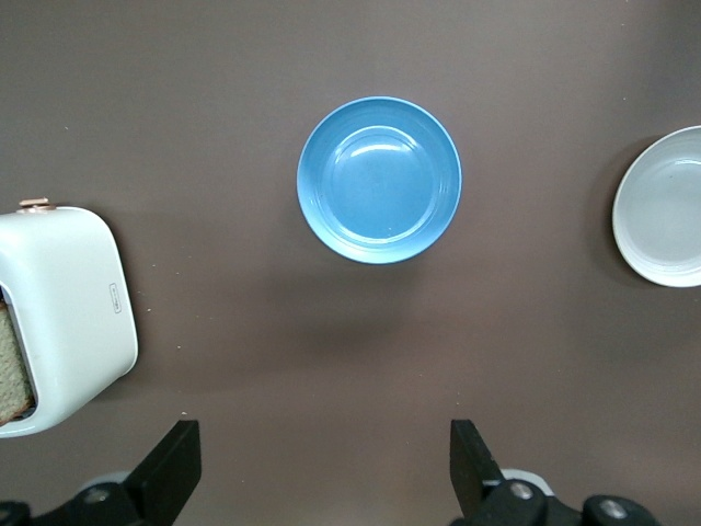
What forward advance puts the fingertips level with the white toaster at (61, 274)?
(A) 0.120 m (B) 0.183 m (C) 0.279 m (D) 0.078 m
C
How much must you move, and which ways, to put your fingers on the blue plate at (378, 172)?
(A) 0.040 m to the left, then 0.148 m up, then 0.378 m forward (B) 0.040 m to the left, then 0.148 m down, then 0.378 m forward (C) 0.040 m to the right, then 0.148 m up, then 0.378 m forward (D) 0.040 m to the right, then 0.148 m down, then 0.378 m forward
C
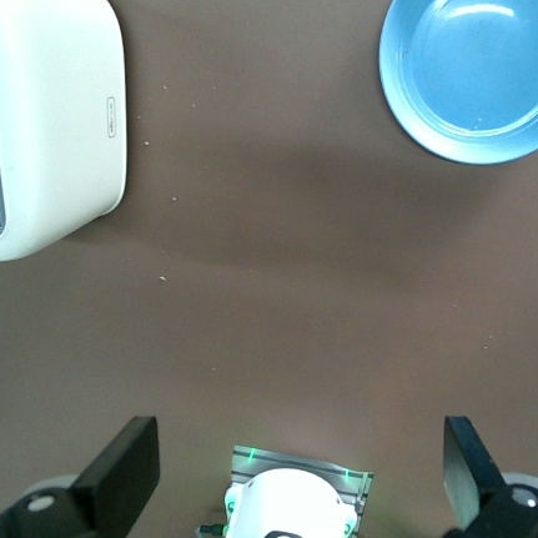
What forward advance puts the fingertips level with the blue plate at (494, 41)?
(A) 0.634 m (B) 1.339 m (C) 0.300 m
C
